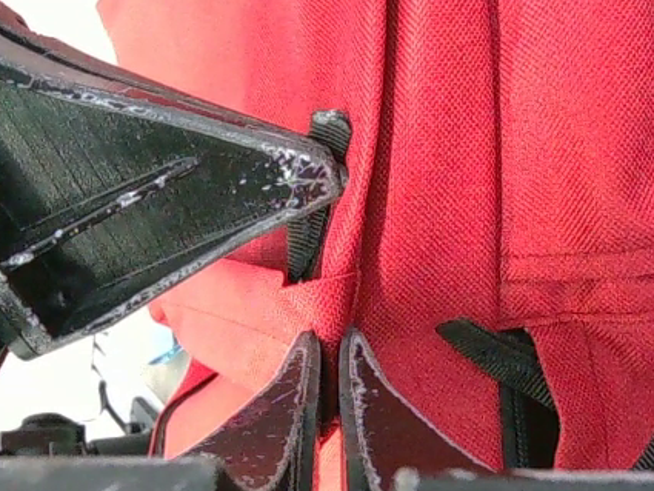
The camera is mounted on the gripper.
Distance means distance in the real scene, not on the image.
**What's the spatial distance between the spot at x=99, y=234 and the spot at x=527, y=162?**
approx. 4.2 inches

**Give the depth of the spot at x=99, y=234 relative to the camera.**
approx. 5.7 inches

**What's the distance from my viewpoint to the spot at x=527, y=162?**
approx. 5.9 inches

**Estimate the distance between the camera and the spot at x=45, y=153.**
approx. 5.3 inches

